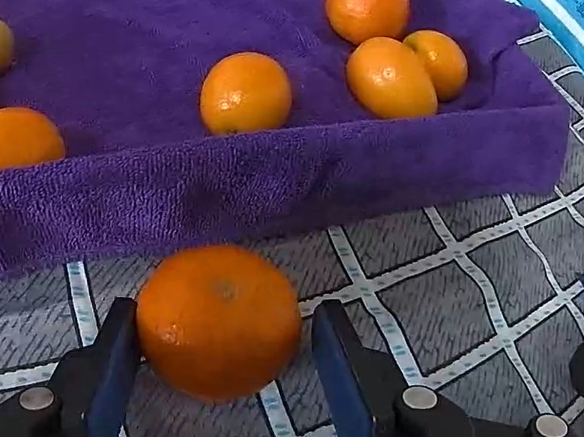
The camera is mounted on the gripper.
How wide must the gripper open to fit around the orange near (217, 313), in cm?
3.8
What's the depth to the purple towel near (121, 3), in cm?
21.4
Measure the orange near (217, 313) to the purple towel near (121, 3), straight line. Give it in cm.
17.5
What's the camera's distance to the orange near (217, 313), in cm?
9.9
